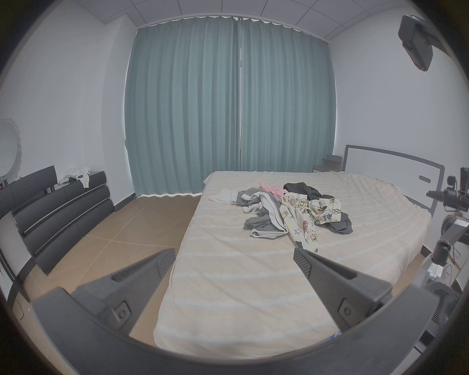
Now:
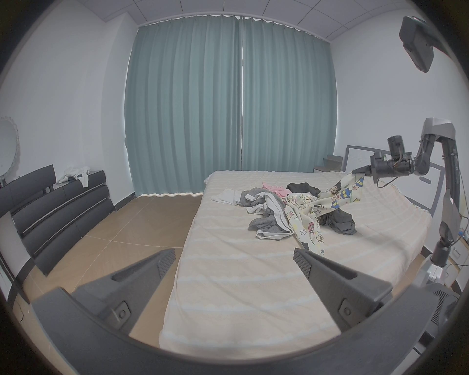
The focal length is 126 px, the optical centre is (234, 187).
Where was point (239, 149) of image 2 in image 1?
[238, 150]
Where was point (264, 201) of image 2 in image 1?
[259, 201]
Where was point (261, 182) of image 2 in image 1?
[258, 182]
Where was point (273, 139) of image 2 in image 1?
[272, 139]
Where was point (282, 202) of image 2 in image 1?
[278, 202]
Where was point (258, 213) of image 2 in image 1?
[253, 213]
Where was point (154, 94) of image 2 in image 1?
[154, 95]
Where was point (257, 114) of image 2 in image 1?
[255, 115]
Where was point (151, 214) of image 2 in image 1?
[150, 214]
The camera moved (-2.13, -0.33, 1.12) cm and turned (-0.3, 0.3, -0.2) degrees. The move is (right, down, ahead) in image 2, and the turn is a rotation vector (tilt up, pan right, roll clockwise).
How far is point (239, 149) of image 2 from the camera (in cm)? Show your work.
In image 1: (238, 150)
Lens distortion: small
Corrected for the turn = (238, 150) rotated by (0.3, -0.3, 0.2) degrees = (237, 149)
Disparity in x = 237 - 239 = -2 px, too small to triangulate
Depth by eye ≈ 166.2 cm
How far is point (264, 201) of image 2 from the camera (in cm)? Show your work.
In image 1: (259, 201)
Lens distortion: small
Corrected for the turn = (259, 201) rotated by (0.3, -0.3, 0.2) degrees = (258, 200)
Disparity in x = 258 - 264 = -6 px, too small to triangulate
Depth by eye ≈ 57.6 cm
